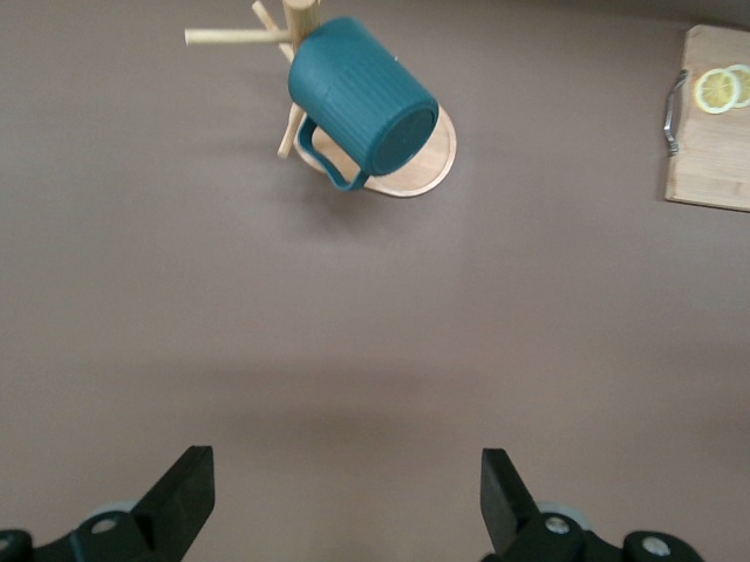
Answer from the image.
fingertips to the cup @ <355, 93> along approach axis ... 17.7 centimetres.
